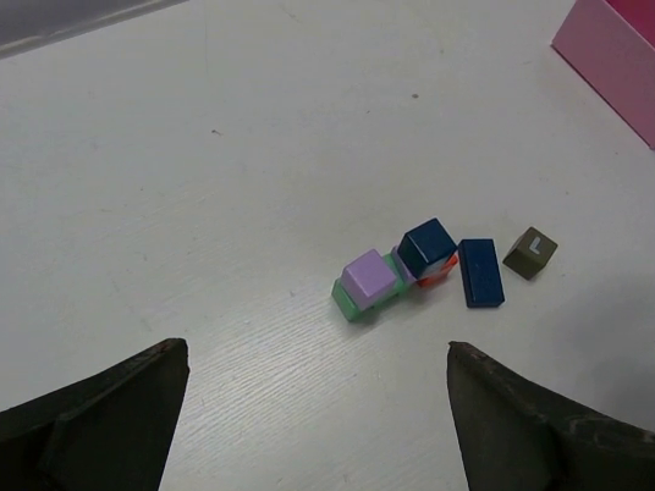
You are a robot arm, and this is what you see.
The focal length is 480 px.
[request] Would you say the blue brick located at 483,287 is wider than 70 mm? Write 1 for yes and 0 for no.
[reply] 0
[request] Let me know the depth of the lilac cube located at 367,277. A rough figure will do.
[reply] 350 mm
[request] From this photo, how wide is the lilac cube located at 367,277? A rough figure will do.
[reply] 36 mm
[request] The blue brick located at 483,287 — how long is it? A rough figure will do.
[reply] 61 mm
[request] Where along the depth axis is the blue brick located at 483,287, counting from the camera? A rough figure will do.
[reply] 409 mm
